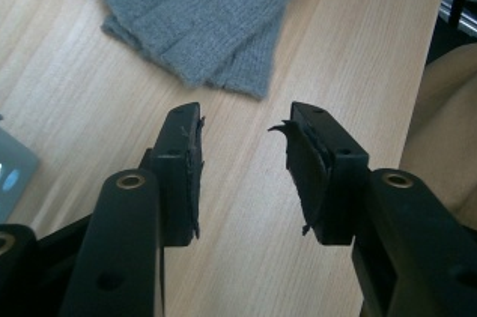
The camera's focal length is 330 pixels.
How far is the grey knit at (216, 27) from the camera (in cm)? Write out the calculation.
True span ≈ 9.9 cm
Edges: (104, 27), (279, 27)
Span in pixels = 279 − 104 = 175 px
Depth = focal length × true span / span in pixels = 330 × 9.9 / 175 = 18.7 cm
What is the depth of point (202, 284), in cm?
15.5
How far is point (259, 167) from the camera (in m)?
0.175
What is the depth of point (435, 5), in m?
0.229
